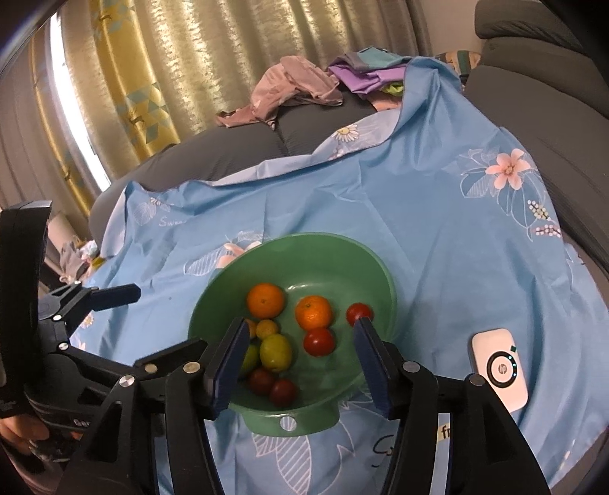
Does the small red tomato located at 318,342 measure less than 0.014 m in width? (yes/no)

No

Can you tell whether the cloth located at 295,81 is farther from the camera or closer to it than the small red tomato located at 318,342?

Farther

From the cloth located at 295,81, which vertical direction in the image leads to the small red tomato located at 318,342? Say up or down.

Down

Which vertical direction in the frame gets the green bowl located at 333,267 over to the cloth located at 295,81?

Up

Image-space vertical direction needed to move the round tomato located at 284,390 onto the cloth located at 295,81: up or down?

Up

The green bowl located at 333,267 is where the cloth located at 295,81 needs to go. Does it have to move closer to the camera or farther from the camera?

Closer

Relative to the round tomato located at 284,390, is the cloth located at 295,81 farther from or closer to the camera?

Farther

